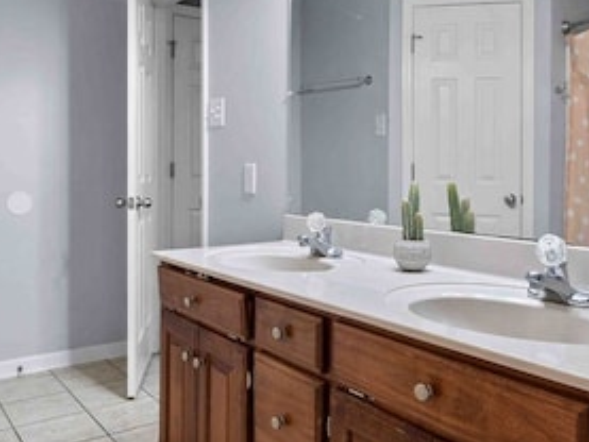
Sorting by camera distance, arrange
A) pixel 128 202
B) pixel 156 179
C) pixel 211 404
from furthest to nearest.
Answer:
pixel 156 179, pixel 128 202, pixel 211 404

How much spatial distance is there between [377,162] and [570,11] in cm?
75

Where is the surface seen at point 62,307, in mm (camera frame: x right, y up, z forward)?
(-1285, -469, 3424)

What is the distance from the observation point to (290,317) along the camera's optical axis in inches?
54.8

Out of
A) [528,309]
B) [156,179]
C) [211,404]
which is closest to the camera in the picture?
[528,309]

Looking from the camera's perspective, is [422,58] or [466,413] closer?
[466,413]

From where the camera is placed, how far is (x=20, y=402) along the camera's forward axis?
2.92 meters

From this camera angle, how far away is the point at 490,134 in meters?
1.61

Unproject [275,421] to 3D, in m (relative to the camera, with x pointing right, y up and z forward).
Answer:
(-0.04, -0.47, 1.45)

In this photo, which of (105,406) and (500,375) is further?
(105,406)

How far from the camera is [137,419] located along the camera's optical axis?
2.71 meters

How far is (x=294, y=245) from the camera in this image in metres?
2.24

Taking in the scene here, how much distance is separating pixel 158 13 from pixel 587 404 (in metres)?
3.30

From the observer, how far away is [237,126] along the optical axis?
2659mm

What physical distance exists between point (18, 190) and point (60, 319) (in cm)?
75

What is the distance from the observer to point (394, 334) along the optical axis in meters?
1.13

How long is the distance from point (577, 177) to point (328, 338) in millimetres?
698

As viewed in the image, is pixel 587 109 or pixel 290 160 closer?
pixel 587 109

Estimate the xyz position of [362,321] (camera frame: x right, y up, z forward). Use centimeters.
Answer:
(13, -19, 119)

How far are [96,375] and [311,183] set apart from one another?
1.83 metres

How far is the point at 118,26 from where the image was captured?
11.4 ft

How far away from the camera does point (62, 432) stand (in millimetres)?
2577

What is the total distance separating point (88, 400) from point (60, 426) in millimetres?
301
